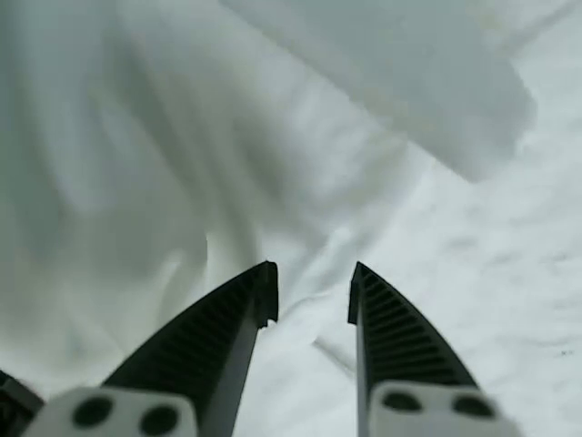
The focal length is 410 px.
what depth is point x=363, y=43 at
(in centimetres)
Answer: Roughly 10.8cm.
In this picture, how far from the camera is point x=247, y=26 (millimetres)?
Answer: Looks like 108mm.
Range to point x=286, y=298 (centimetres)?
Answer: It's about 15.9cm away.
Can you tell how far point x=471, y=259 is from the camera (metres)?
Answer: Roughly 0.143m from the viewpoint.
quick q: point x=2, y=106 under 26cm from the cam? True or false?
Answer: True
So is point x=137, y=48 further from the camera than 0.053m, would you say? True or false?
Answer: True
